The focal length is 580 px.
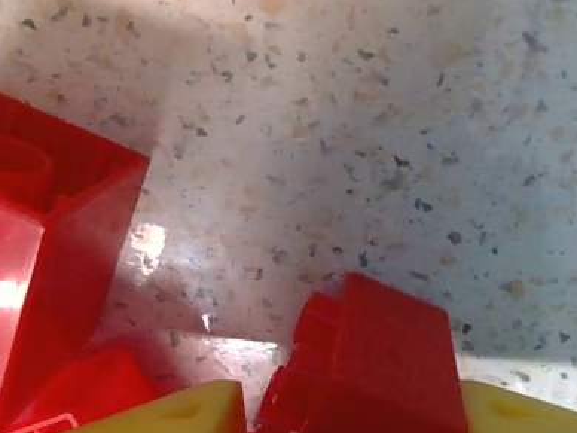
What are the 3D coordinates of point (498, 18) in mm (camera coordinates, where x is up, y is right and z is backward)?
(30, 32, -84)

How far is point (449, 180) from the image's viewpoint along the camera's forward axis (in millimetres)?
93

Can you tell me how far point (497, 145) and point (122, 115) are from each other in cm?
6.2

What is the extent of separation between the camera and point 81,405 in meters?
0.097

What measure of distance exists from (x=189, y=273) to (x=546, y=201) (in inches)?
2.48

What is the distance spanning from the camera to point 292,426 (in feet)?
0.267

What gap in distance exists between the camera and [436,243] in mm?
97

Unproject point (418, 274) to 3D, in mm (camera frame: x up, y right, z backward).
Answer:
(-10, 23, -100)

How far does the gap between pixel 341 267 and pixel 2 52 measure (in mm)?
67

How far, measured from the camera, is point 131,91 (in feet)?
0.320

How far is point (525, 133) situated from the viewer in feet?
0.292

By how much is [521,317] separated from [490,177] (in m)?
0.026

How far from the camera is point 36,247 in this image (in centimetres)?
7.4

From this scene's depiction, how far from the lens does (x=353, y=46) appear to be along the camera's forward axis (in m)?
0.089

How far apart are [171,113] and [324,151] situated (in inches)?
1.03

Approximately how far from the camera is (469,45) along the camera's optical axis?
0.086 metres

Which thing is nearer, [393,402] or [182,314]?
[393,402]

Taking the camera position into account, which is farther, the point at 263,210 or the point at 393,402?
the point at 263,210

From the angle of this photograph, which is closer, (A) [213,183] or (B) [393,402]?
(B) [393,402]

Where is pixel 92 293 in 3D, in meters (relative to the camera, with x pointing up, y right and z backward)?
(-0.013, -0.033, -0.103)
